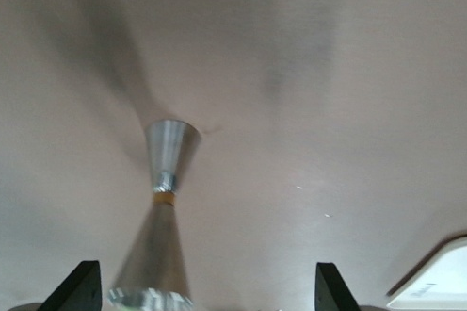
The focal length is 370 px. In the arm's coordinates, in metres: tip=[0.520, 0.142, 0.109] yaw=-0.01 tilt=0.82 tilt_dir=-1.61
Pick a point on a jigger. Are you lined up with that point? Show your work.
Jigger: pixel (157, 217)
Going straight down, the gripper lands at: (216, 101)
Gap right in the image ≈ -0.036 m
Gap up in the image ≈ -0.032 m
Image right, in the arm's axes = (cos(yaw), sin(yaw)) = (cos(-0.01), sin(-0.01)) = (1.000, -0.010)
Image up, in the arm's axes = (-sin(yaw), cos(yaw)) = (0.010, 1.000)
Move = gap right × image right + gap up × image up = -0.036 × (1.000, -0.010) + (-0.032) × (0.010, 1.000) = (-0.036, -0.032) m
Goal = tip + move = (0.520, 0.142) + (-0.036, -0.032) = (0.484, 0.110) m
Distance to move = √((-0.036)² + (-0.032)²) = 0.048 m
Lined up (within 0.02 m)? 0.048 ≥ 0.02, so no
